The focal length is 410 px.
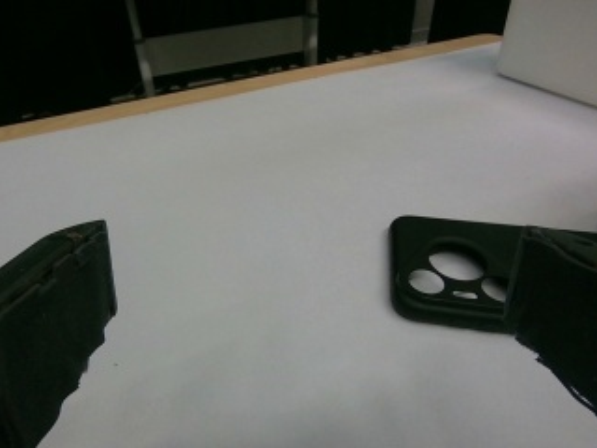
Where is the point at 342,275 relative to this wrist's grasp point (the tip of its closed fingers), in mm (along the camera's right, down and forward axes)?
(22, 21, 115)

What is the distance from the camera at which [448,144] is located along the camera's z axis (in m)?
0.350

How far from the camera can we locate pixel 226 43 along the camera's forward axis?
67.14 inches

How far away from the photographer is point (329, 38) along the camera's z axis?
239.6 cm

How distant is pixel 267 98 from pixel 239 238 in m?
0.236

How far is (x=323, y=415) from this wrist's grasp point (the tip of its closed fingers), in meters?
0.088

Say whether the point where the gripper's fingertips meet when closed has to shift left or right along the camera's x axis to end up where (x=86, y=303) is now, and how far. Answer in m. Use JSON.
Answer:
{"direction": "left", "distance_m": 0.044}

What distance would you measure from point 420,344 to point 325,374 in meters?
0.048

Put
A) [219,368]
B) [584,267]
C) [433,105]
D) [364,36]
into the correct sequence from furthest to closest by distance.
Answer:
[364,36], [433,105], [219,368], [584,267]

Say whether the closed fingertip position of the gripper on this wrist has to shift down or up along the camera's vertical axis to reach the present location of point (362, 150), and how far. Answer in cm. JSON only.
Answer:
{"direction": "up", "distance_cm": 6.9}

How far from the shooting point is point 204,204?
282 millimetres

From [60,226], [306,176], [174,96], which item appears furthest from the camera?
[174,96]

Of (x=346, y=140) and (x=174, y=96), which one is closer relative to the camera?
(x=346, y=140)

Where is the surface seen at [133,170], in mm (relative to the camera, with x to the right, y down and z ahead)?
(-133, -43, 317)

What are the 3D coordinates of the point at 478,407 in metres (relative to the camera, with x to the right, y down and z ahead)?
(0.074, 0.076, 0.170)

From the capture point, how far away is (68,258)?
0.236ft

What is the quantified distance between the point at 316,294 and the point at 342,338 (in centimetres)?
3.1

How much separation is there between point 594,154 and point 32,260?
39.6cm

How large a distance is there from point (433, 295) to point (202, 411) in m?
0.121

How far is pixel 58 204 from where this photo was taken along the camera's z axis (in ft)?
0.924

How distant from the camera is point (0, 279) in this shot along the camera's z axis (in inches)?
2.49

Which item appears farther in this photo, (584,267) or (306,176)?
(306,176)

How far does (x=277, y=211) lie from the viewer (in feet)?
0.904

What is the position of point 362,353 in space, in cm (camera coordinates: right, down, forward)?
(2.9, 6.0, 19.0)

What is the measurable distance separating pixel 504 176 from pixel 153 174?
0.268 m

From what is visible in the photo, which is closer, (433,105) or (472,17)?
(433,105)

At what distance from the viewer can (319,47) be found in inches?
94.15
